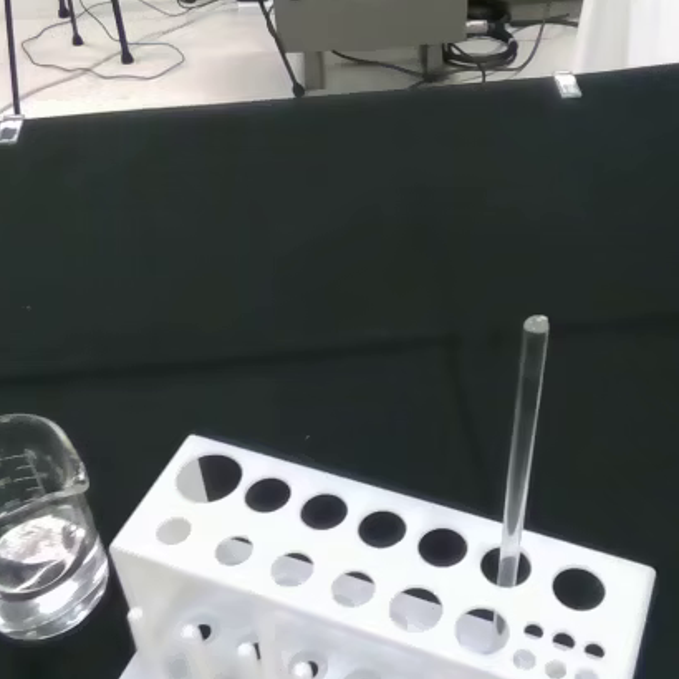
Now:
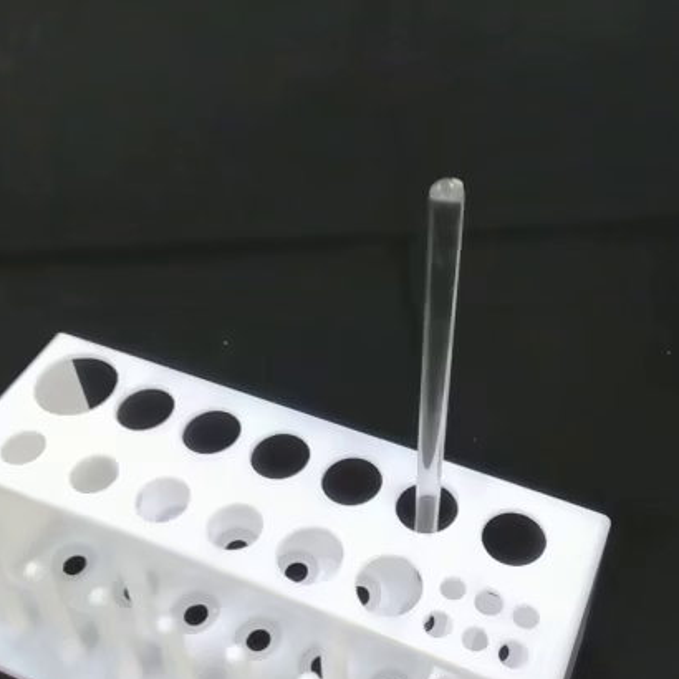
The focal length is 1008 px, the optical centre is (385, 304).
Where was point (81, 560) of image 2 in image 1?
[206, 627]
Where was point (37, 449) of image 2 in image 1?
[185, 532]
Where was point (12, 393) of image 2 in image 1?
[157, 486]
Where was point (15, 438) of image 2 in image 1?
[166, 523]
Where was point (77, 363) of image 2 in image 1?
[202, 460]
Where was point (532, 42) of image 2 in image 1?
[546, 162]
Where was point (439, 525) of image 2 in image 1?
[518, 580]
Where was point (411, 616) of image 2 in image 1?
[502, 654]
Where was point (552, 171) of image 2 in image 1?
[574, 276]
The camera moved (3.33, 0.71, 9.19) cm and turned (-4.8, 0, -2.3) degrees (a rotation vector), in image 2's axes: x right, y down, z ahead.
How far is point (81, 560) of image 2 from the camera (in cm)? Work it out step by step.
Match in image 1: (206, 627)
Lens distortion: small
Corrected for the turn = (206, 627) rotated by (4.8, 0, 2.3) degrees = (199, 529)
Parallax in x = 199 - 81 = 118 px
Pixels from centre = 199 - 385 = -186 px
Depth = (focal length * move right - pixels from centre * move ahead) / parallax = (1008 * 3.33 - (-186) * 9.19) / 118 = (3356.64 - (-1709.34)) / 118 = 5065.98 / 118 = 42.9 cm
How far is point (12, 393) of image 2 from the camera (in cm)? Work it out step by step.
Match in image 1: (157, 486)
Lens distortion: small
Corrected for the turn = (157, 486) rotated by (4.8, 0, 2.3) degrees = (154, 391)
Parallax in x = 154 - 12 = 142 px
Pixels from centre = 154 - 385 = -231 px
Depth = (focal length * move right - pixels from centre * move ahead) / parallax = (1008 * 3.33 - (-231) * 9.19) / 142 = (3356.64 - (-2122.89)) / 142 = 5479.53 / 142 = 38.6 cm
